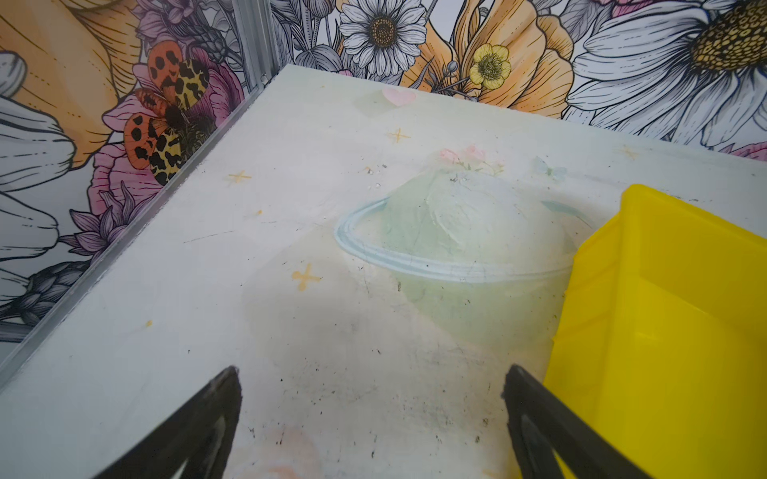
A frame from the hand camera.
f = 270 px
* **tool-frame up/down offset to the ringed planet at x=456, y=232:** 3.3 centimeters down
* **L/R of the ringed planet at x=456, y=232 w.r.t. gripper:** Right
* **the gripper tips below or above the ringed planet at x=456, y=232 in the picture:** Below
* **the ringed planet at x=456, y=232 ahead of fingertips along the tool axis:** 18.0 centimeters
